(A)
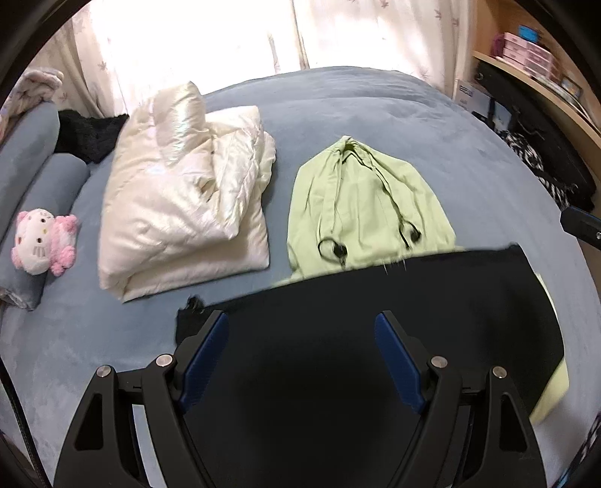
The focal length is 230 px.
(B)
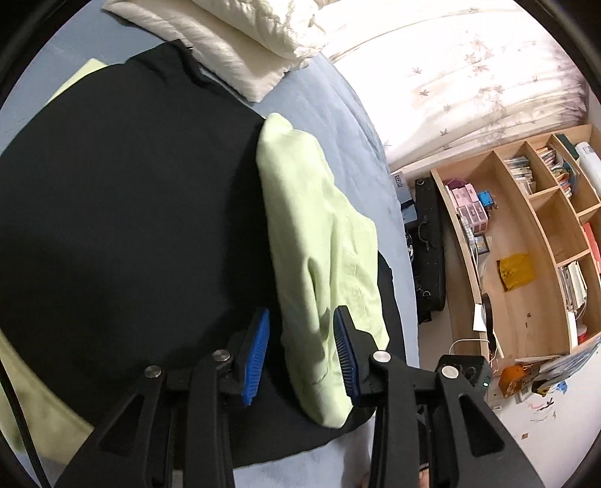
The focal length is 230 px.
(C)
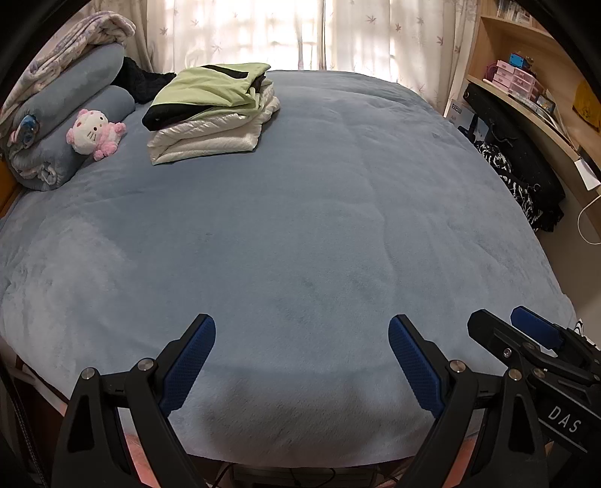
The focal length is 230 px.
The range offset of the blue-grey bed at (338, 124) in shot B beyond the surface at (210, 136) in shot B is thirty-six centimetres.
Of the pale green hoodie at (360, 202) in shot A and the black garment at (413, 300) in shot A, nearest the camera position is the black garment.
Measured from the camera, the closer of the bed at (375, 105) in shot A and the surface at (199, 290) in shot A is the surface at (199, 290) in shot A.
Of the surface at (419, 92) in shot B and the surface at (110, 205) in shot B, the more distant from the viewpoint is the surface at (419, 92) in shot B.
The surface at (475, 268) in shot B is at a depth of ninety-one centimetres.
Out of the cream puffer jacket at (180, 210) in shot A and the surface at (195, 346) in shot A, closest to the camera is the surface at (195, 346) in shot A.
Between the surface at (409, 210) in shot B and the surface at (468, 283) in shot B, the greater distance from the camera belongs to the surface at (409, 210) in shot B.
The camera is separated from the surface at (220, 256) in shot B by thirteen centimetres.
